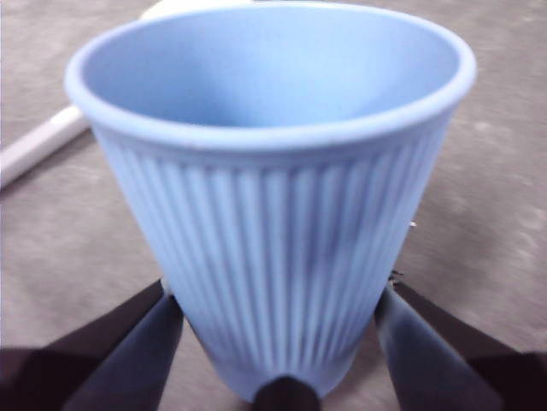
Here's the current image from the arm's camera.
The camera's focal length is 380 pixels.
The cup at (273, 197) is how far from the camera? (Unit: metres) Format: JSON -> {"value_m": 0.056}
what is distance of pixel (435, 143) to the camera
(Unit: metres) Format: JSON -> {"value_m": 0.063}
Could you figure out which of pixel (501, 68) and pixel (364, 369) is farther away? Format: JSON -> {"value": "pixel (501, 68)"}
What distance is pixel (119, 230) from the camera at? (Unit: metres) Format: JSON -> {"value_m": 0.208}
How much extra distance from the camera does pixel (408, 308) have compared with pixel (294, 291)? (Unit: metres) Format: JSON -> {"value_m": 0.029}
